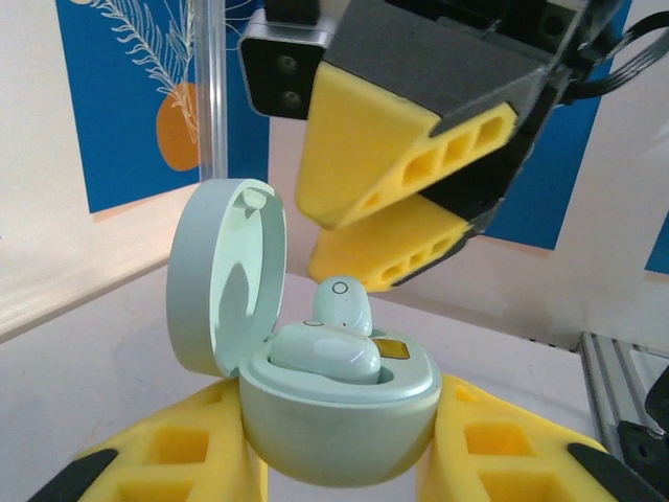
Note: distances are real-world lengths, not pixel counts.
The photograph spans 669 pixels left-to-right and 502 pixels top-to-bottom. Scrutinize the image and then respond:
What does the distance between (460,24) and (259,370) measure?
114 mm

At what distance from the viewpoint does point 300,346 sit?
81 mm

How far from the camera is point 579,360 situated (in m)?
0.596

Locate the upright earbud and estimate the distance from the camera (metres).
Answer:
(342, 306), 0.100 metres

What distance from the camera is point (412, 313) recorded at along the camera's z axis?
0.677 metres

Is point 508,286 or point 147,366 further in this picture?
point 508,286

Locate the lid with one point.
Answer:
(225, 278)

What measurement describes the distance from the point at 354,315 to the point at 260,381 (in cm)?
3.0

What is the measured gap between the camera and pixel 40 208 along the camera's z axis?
0.554m

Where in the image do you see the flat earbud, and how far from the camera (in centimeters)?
(324,354), 7.9 centimeters

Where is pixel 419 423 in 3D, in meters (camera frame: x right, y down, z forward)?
(0.015, 0.032, 0.075)

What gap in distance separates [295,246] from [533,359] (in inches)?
18.84

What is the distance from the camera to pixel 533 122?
5.22 inches

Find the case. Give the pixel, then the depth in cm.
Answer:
[335,428], 7.1 cm

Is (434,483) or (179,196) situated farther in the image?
(179,196)

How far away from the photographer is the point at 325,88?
0.101m

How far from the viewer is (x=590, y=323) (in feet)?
2.174

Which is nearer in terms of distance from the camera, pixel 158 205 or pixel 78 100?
pixel 78 100

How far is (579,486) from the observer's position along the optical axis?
5.8 centimetres

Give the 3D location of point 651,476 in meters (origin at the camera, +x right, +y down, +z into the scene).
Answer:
(0.313, 0.225, 0.404)

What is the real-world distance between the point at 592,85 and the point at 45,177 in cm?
63.1
